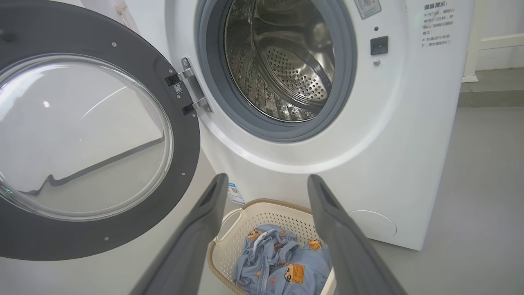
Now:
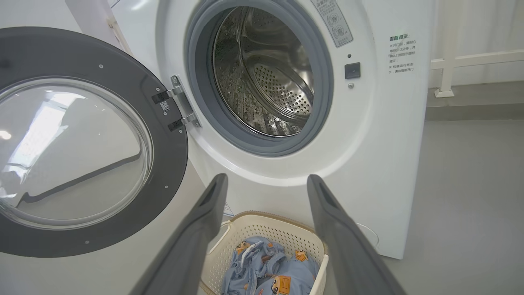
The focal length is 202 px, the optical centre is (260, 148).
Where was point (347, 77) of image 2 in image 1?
[372, 53]
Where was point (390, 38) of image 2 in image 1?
[425, 7]
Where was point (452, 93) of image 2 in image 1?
[476, 78]
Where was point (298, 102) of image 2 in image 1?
[312, 87]
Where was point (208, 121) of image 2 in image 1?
[219, 105]
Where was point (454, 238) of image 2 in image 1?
[476, 230]
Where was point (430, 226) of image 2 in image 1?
[450, 217]
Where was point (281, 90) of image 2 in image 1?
[295, 74]
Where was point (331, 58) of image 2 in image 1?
[356, 32]
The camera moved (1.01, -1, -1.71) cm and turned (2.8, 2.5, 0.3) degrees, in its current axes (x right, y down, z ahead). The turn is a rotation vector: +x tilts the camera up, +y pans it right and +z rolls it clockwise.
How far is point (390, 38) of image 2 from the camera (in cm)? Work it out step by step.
In image 1: (425, 7)
Lens distortion: too large to triangulate
Depth ≈ 23.6 cm
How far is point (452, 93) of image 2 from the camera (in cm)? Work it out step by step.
In image 1: (476, 78)
Lens distortion: too large to triangulate
Depth ≈ 86.5 cm
